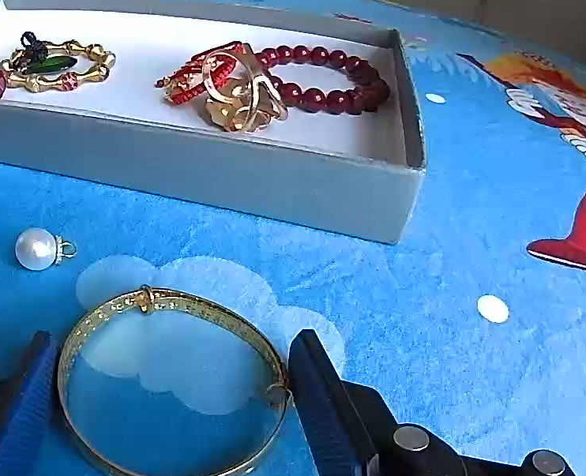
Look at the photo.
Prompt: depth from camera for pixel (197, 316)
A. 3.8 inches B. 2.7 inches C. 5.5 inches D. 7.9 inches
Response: C. 5.5 inches

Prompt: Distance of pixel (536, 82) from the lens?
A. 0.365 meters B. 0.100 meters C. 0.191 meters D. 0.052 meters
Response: A. 0.365 meters

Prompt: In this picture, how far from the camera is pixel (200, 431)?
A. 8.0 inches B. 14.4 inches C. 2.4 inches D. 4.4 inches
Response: D. 4.4 inches

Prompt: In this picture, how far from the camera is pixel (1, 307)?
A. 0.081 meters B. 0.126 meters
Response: B. 0.126 meters

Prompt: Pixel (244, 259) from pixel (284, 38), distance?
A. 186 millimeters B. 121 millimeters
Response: A. 186 millimeters

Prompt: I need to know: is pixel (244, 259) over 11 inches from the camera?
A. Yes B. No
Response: B. No

